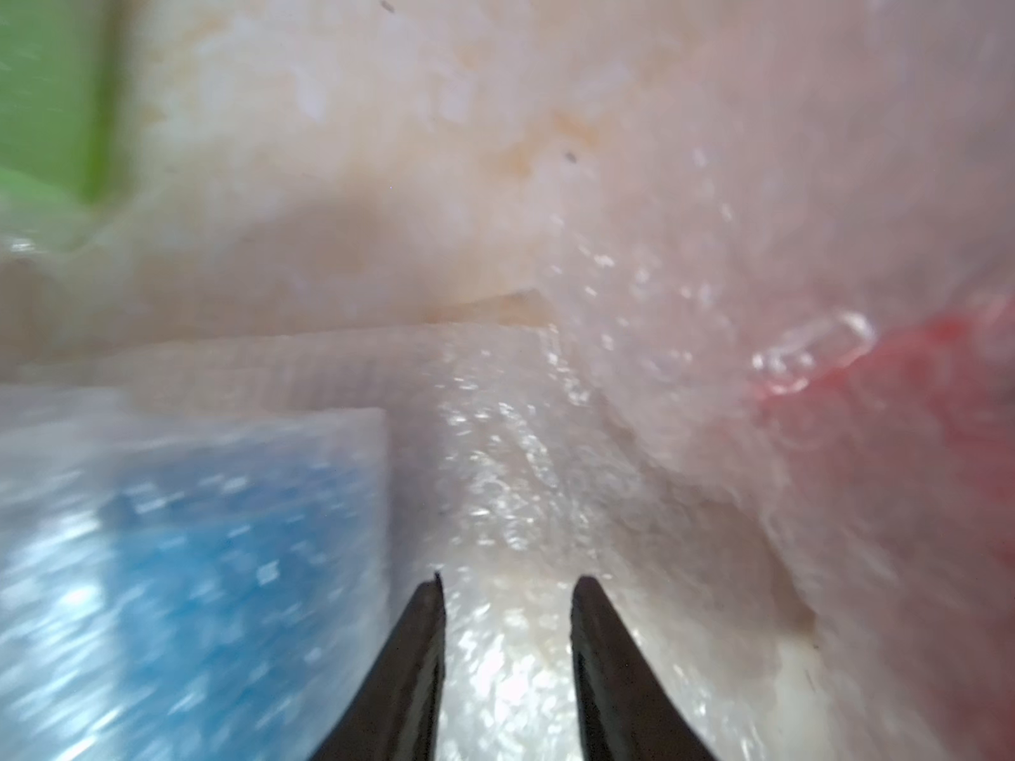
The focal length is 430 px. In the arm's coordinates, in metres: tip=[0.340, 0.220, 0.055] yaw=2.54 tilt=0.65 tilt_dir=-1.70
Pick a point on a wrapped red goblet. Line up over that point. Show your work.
Wrapped red goblet: pixel (977, 493)
Spot straight below the gripper: (546, 563)
Error right in the image ≈ 0.107 m
Error up in the image ≈ 0.025 m
Image right, in the arm's axes = (cos(yaw), sin(yaw)) = (cos(2.54), sin(2.54)) = (-0.824, 0.566)
Image up, in the arm's axes = (-sin(yaw), cos(yaw)) = (-0.566, -0.824)
Move = error right · image right + error up · image up = 0.107 · (-0.824, 0.566) + 0.025 · (-0.566, -0.824) = (-0.102, 0.040) m
Goal = tip + move = (0.340, 0.220) + (-0.102, 0.040) = (0.238, 0.260) m
Distance to move = √((-0.102)² + 0.040²) = 0.110 m
Lined up already (within 0.02 m)? 0.110 ≥ 0.02, so no
